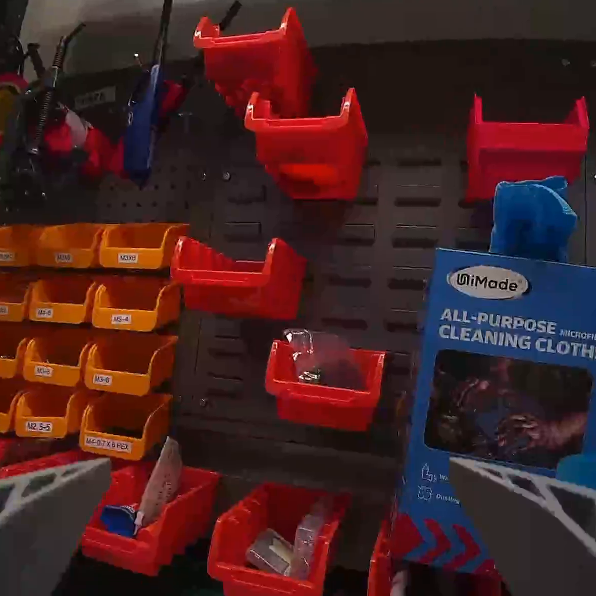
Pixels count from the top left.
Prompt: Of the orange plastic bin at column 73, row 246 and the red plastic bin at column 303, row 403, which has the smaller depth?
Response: The red plastic bin.

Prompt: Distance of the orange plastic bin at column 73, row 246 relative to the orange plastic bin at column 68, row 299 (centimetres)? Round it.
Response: 8 centimetres.

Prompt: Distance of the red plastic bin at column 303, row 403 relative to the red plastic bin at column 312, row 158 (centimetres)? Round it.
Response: 24 centimetres.

